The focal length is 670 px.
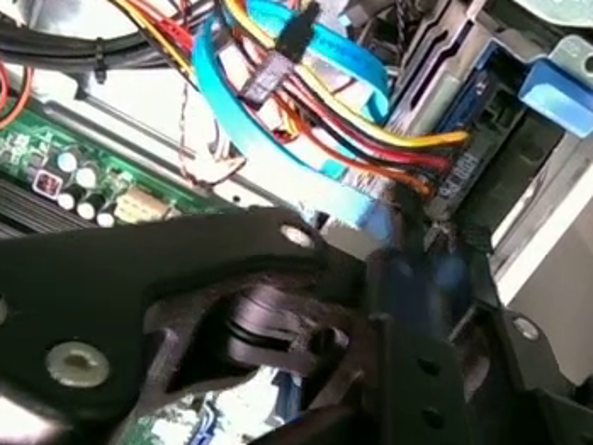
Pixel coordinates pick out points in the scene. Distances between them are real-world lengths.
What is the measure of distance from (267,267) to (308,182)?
0.160 ft

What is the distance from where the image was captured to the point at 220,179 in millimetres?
311

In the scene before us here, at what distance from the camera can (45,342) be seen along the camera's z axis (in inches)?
2.87

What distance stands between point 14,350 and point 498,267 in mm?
123

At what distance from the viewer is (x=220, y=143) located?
11.59 inches

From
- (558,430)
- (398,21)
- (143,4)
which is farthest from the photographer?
(398,21)

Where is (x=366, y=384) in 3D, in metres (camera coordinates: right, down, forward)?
(0.010, 0.022, 0.091)

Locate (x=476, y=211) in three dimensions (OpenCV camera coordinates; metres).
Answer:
(0.043, -0.003, 0.157)

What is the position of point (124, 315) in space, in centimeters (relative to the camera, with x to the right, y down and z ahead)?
(-2.0, 1.1, 8.1)

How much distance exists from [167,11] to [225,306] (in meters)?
0.20

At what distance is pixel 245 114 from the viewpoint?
146 mm

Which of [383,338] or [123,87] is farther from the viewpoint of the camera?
[123,87]

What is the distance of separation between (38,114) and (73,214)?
46 mm

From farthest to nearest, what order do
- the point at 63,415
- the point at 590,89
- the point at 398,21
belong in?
1. the point at 398,21
2. the point at 590,89
3. the point at 63,415

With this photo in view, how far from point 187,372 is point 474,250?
66 mm

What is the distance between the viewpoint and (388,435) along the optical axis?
0.08 meters

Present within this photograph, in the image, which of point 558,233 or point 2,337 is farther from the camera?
point 558,233

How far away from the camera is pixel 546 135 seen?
14.8 centimetres

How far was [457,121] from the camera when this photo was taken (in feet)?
0.50

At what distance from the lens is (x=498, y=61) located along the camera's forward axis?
0.15 meters

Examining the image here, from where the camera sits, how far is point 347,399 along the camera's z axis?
0.10m

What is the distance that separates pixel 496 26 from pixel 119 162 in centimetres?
20.1

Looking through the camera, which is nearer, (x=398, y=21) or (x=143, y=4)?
(x=143, y=4)
